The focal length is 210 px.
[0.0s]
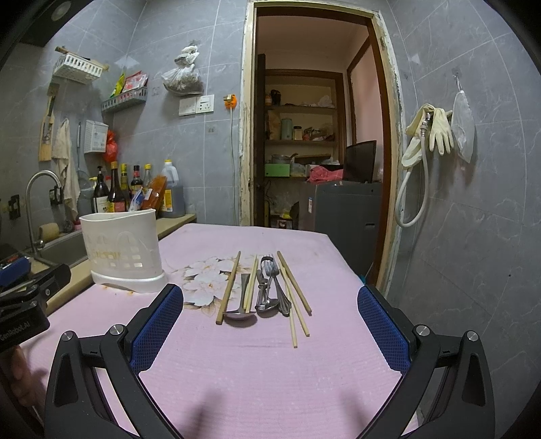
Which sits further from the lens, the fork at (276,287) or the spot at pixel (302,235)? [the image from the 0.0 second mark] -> spot at pixel (302,235)
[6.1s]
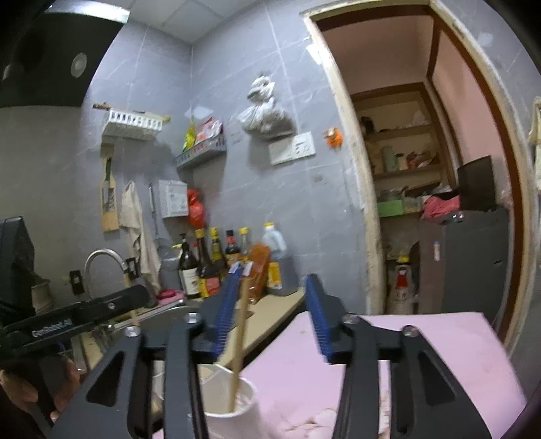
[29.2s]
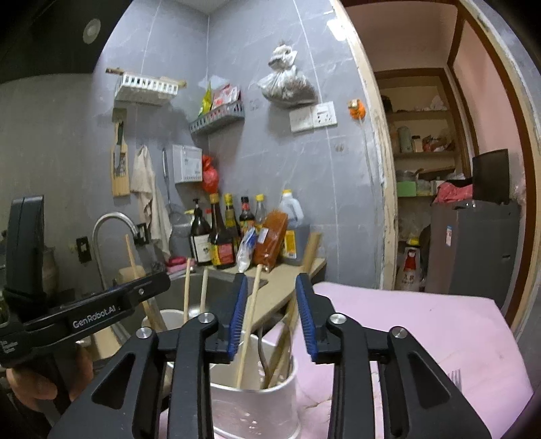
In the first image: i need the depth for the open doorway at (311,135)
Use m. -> 2.007
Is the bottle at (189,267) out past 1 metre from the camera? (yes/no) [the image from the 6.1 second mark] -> no
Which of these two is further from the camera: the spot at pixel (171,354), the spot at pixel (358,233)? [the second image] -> spot at pixel (358,233)
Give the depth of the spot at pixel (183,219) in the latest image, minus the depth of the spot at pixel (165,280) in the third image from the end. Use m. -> 0.519
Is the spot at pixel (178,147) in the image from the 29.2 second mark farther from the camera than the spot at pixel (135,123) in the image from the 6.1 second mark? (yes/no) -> yes
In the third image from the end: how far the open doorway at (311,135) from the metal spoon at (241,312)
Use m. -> 2.100
